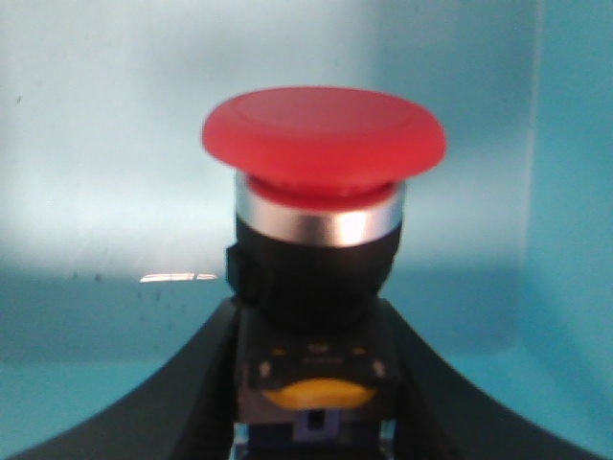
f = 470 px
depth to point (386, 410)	7.0 centimeters.
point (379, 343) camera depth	9.0 centimeters.
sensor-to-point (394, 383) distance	7.8 centimeters.
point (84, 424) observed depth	6.3 centimeters.
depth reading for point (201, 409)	7.0 centimeters.
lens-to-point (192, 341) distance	9.0 centimeters.
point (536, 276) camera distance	17.7 centimeters.
